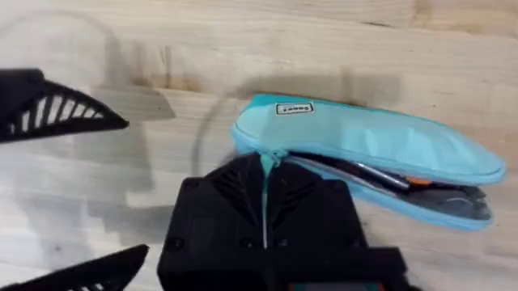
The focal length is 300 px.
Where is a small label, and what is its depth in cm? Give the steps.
Pixel: (286, 108)
Opposite edges: (276, 109), (313, 108)
Size in pixels = sqrt((313 - 276)^2 + (109 - 108)^2) = 37 px
True size ≈ 3.3 cm
Depth = focal length * true size / size in pixels = 300 * 3.3 / 37 = 26.8 cm
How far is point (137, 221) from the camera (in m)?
0.337
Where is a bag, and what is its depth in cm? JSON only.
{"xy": [413, 166], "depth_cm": 23.1}
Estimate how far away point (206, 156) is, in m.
0.325
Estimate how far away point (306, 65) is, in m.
0.310
